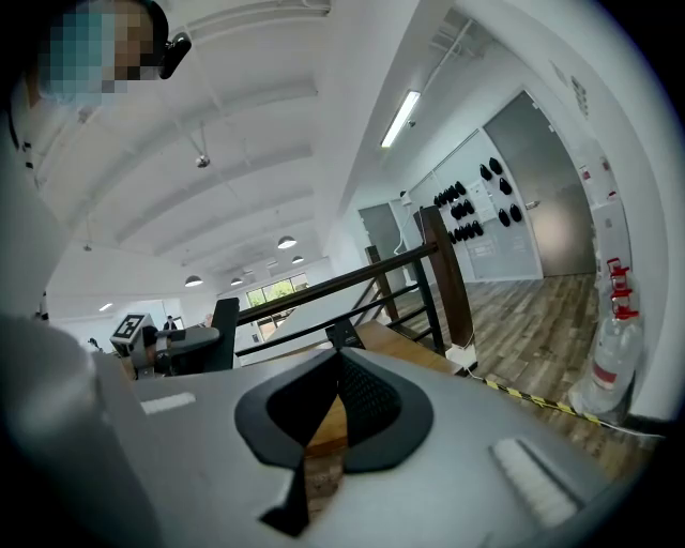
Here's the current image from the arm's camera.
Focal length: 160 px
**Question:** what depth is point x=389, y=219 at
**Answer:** 423.3 cm.

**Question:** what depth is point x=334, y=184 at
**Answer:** 281.4 cm.

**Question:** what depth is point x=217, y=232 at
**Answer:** 454.1 cm.

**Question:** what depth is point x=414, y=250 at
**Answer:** 113.0 cm.

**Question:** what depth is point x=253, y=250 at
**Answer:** 625.1 cm.

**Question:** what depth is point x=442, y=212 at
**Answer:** 320.2 cm.

